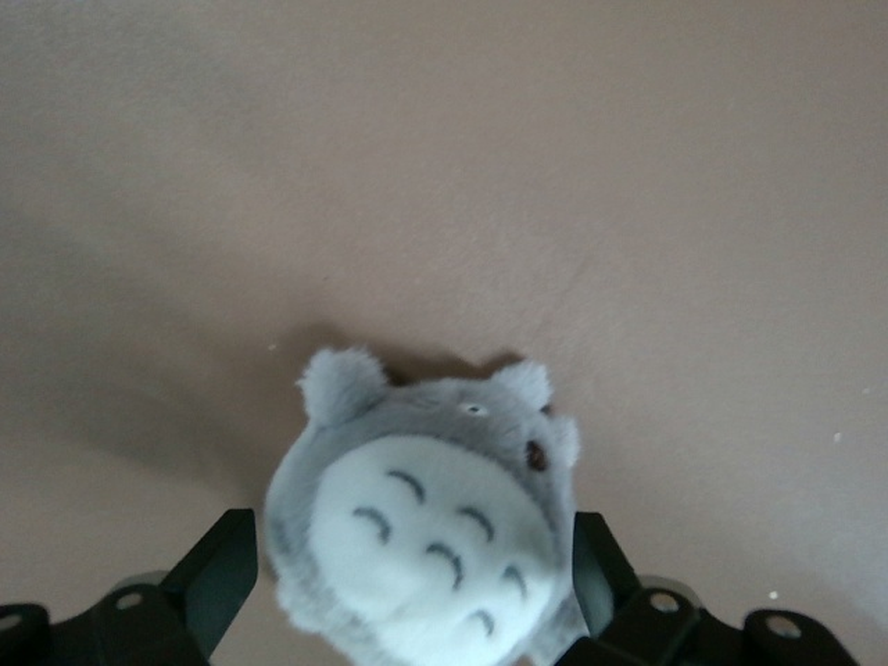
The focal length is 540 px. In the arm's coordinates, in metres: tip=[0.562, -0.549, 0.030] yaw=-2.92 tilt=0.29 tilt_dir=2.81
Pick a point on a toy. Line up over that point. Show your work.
Toy: pixel (423, 527)
Going straight down, the gripper lands at: (414, 542)
Gap right in the image ~ 0.000 m
Gap up in the image ~ 0.014 m
Image right, in the arm's axes = (cos(yaw), sin(yaw)) = (cos(-2.92), sin(-2.92)) = (-0.976, -0.220)
Image up, in the arm's axes = (-sin(yaw), cos(yaw)) = (0.220, -0.976)
Move = gap right * image right + gap up * image up = 0.000 * (-0.976, -0.220) + 0.014 * (0.220, -0.976) = (0.003, -0.014) m
New position = tip + move = (0.562, -0.549) + (0.003, -0.014) = (0.565, -0.563) m
Length of the move = sqrt(0.003**2 + (-0.014)**2) = 0.014 m
Lined up already (within 0.02 m)? 0.014 < 0.02, so yes
